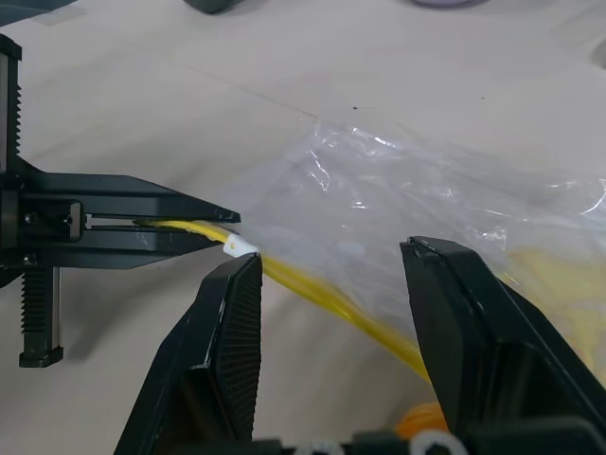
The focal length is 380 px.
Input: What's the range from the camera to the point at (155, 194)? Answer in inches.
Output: Its depth is about 5.4 in.
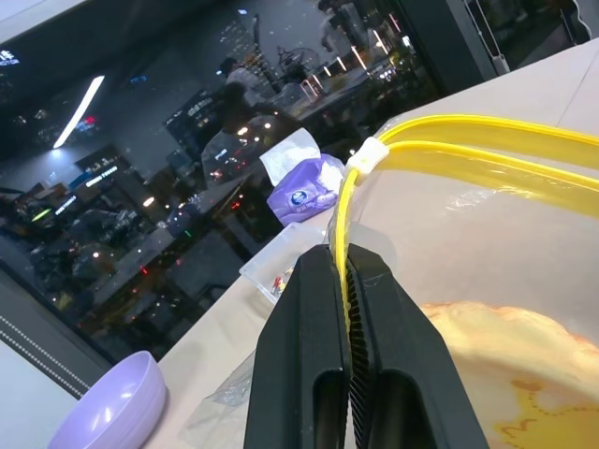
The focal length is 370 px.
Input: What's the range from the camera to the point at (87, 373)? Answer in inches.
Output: Its depth is about 24.8 in.
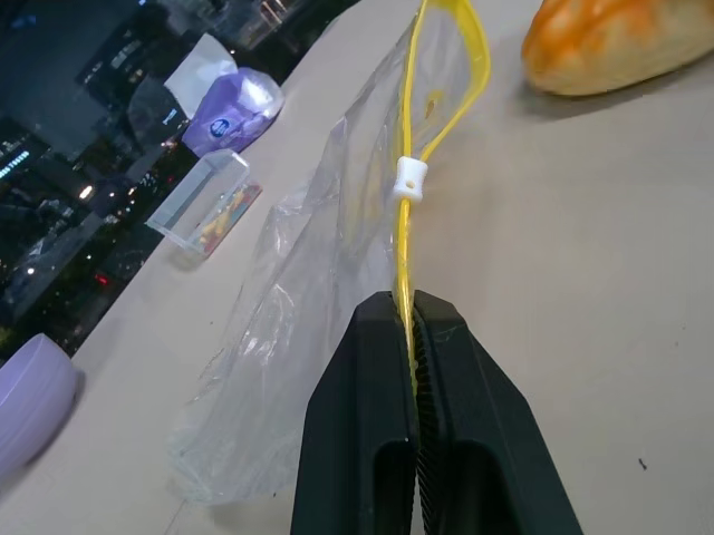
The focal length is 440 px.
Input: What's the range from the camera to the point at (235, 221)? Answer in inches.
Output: Its depth is about 16.4 in.
